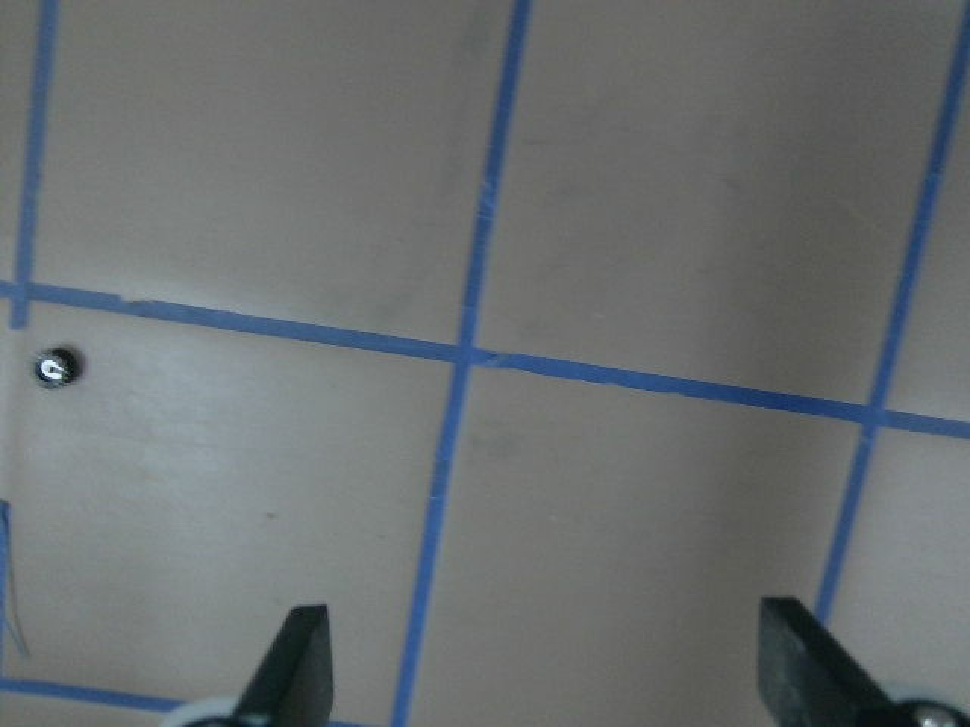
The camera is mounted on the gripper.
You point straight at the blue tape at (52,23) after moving 24.1 cm to the left and 21.2 cm up.
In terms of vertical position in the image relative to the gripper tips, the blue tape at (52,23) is further up.
